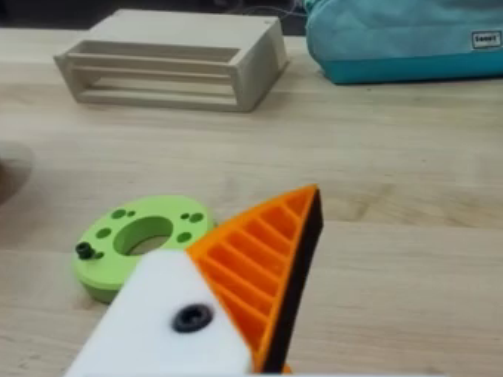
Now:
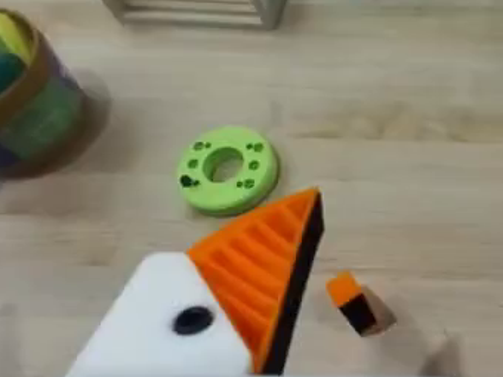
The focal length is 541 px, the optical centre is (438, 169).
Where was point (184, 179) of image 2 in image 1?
[83, 249]
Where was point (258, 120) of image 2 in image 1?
[206, 195]
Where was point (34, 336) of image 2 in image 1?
out of view
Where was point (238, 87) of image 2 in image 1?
[192, 163]
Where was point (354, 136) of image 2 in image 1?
[325, 217]
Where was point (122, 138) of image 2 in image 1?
[27, 210]
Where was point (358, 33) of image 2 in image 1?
[346, 118]
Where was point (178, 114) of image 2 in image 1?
[109, 187]
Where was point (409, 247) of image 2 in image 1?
[383, 356]
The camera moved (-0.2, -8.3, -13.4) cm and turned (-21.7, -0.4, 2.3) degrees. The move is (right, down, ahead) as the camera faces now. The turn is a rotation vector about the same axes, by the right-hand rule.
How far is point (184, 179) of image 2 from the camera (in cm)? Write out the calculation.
In image 1: (83, 249)
Lens distortion: small
Without the rotation = (83, 249) rotated by (21.7, 0.4, -2.3) degrees = (84, 56)
Parallax in y = 56 - 179 = -123 px
Pixels from centre = 56 - 169 = -113 px
Depth = (focal length × move down - pixels from centre × move ahead) / parallax = (541 × (-8.3) - (-113) × (-13.4)) / (-123) = (-4490.3 - 1514.2) / (-123) = -6004.5 / (-123) = 48.8 cm
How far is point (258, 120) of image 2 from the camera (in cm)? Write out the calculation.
In image 1: (206, 195)
Lens distortion: small
Without the rotation = (206, 195) rotated by (21.7, 0.4, -2.3) degrees = (195, -6)
Parallax in y = -6 - 120 = -126 px
Pixels from centre = -6 - 169 = -175 px
Depth = (focal length × move down - pixels from centre × move ahead) / parallax = (541 × (-8.3) - (-175) × (-13.4)) / (-126) = (-4490.3 - 2345) / (-126) = -6835.3 / (-126) = 54.2 cm
